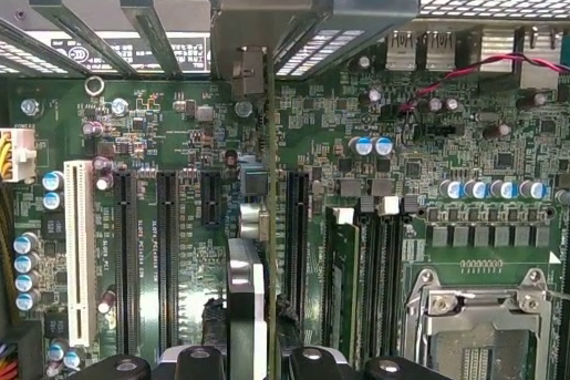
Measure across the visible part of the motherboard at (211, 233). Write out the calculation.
Physical span ≈ 27.4 cm
Endpoints: (16, 225), (568, 248)
Span in pixels = √((568 − 16)² + (248 − 225)²) = 552 px
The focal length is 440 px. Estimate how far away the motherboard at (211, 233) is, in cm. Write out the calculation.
Distance = focal length × physical span ÷ span in pixels = 440 × 27.4 ÷ 552 = 21.8 cm
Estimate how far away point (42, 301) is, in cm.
21.0
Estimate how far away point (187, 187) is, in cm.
21.0
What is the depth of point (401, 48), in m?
0.190
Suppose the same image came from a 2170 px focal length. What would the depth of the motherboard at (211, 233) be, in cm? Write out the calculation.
Distance = focal length × physical span ÷ span in pixels = 2170 × 27.4 ÷ 552 = 107.7 cm
